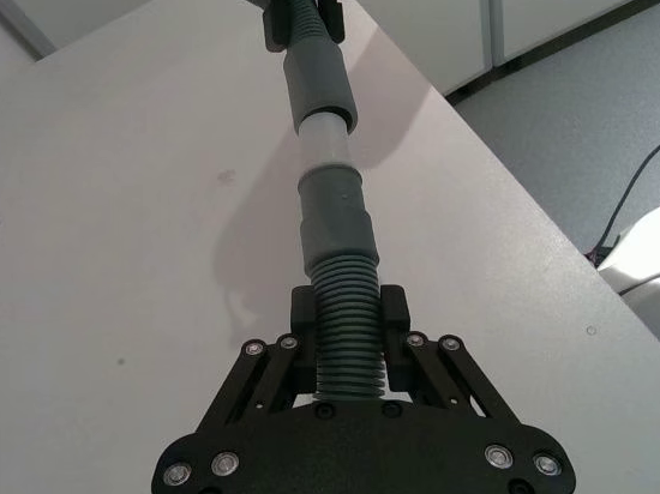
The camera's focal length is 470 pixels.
Along the camera's viewing axis, the point at [70, 68] is 789 millimeters out.
The camera sees the point at [96, 222] at a depth of 479 millimeters.
distance from the point at [96, 222] to the point at [127, 94] is roughly 268 millimeters
The range from the camera to the point at [127, 94] is 662 millimeters.
The point at [205, 139] has a depth from the camera of 532 millimeters.
From the look of it, the point at [82, 208] is 505 millimeters from the camera.
